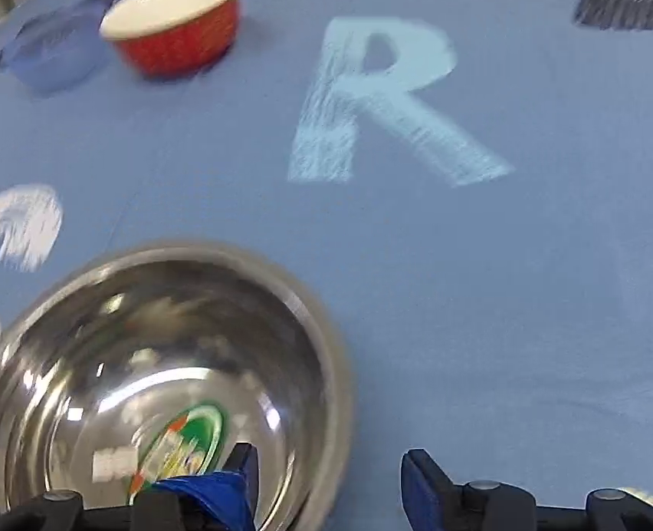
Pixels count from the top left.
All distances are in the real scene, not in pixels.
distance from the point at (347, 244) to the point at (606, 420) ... 138 mm
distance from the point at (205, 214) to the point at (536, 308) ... 171 mm
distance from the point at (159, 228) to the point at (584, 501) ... 239 mm
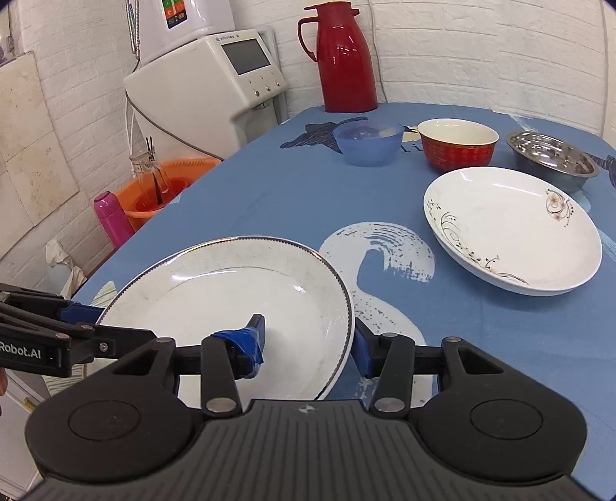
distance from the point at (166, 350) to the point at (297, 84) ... 856 mm
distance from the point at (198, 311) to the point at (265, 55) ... 778 mm
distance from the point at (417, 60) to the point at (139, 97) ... 808 mm
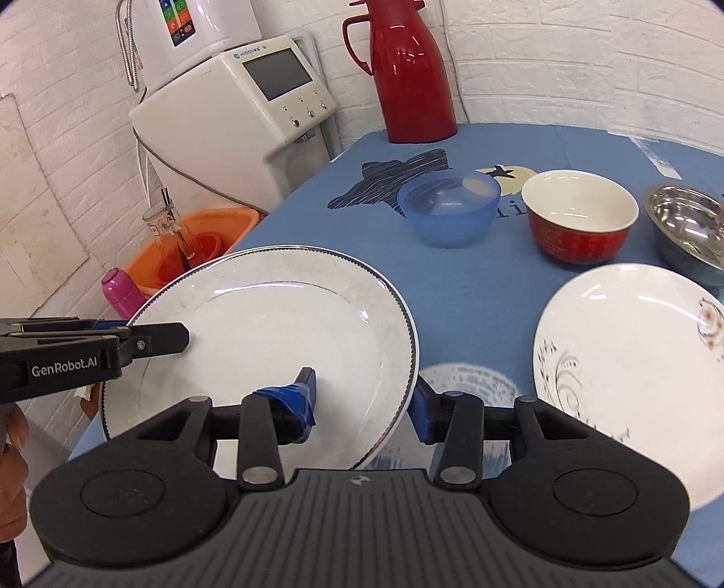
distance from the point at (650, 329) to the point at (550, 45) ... 560 mm
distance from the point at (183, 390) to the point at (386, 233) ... 262 mm
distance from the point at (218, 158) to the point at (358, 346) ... 637 mm
